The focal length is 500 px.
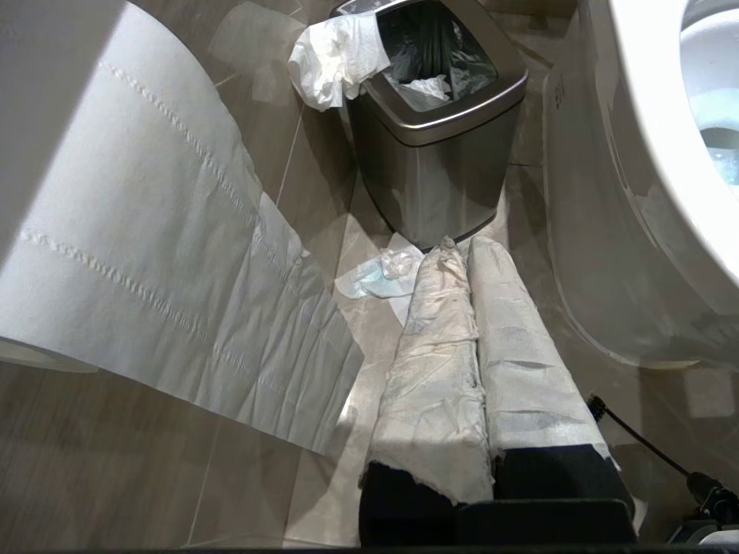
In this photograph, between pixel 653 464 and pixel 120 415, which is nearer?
pixel 120 415

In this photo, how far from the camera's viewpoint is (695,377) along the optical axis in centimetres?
68.3

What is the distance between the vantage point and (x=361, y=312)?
2.528ft

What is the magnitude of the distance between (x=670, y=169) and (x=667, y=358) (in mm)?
417

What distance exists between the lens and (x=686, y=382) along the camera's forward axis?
68.3 cm

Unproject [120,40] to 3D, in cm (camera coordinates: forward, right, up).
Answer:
(15.1, -7.1, 6.8)

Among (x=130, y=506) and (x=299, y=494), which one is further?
(x=299, y=494)

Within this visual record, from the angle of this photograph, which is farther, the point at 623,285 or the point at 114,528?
the point at 623,285

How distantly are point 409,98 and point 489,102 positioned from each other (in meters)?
0.10

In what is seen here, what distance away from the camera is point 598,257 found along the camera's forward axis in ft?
2.02

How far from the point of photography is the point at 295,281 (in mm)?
289

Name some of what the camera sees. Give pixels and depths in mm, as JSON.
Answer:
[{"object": "steel bin", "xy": [436, 146], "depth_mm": 554}]

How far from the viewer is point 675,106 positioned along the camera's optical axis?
0.36 meters

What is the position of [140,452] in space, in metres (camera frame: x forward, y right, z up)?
(0.341, -0.150, -0.116)

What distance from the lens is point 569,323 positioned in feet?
2.42

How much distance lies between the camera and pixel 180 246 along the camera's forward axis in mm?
175

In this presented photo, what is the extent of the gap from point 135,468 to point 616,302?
1.853 ft

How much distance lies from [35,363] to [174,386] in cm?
4.2
